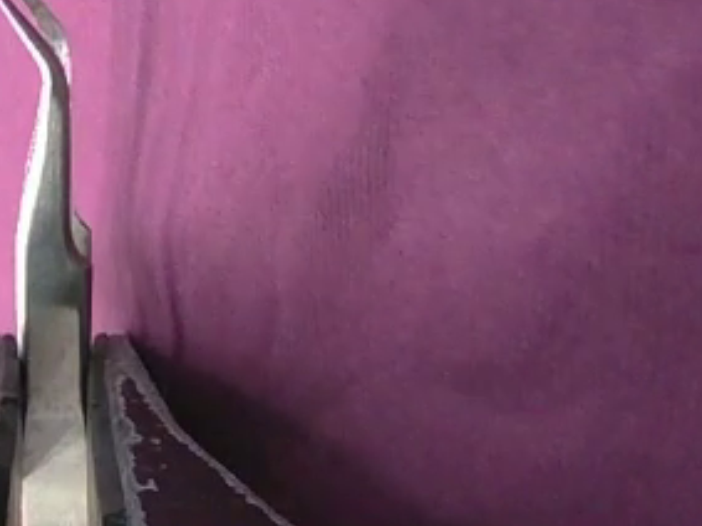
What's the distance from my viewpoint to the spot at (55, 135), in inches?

4.8 inches

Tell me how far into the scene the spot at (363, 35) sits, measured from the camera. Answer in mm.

88 millimeters

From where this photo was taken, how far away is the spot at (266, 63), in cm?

9.9 centimeters

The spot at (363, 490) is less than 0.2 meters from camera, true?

yes

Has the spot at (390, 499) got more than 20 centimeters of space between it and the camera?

no

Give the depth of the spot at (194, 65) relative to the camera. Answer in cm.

10.9 centimeters

